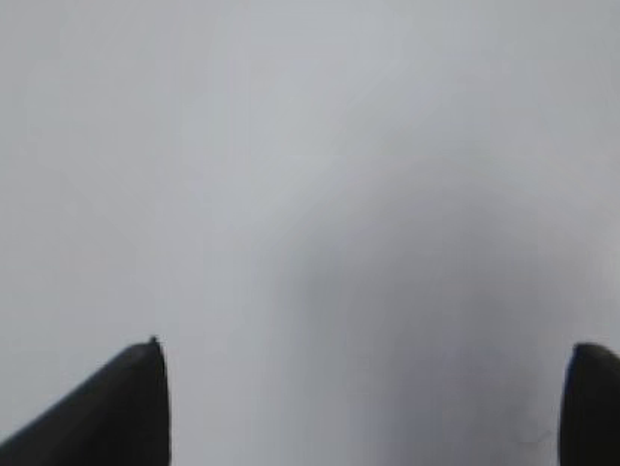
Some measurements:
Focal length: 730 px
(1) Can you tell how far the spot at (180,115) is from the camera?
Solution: ~34.4 centimetres
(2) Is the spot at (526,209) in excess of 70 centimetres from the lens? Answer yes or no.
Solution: No
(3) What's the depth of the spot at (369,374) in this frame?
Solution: ~34.3 centimetres
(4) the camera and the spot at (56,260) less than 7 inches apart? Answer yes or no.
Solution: No
